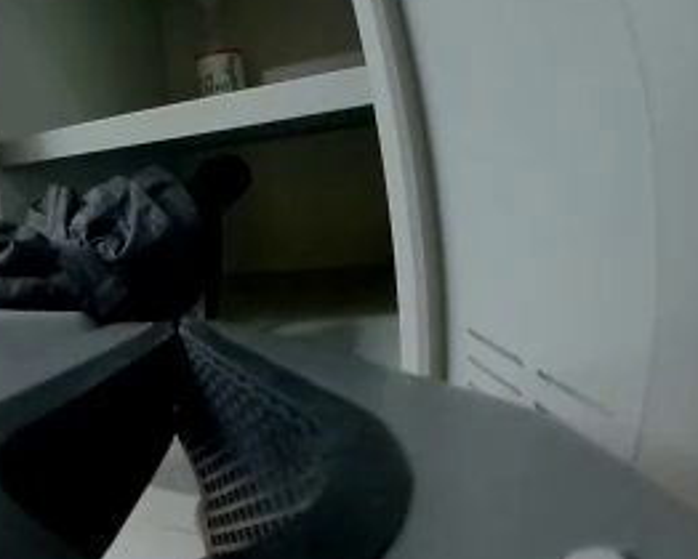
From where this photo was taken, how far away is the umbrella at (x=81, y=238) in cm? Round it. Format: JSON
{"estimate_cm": 16}
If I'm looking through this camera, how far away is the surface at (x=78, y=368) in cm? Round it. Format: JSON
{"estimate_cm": 7}
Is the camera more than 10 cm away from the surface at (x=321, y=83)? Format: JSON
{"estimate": true}
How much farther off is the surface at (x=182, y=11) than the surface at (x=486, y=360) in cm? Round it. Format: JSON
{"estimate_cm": 29}
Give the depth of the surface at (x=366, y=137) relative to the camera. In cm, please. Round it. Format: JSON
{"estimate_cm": 53}
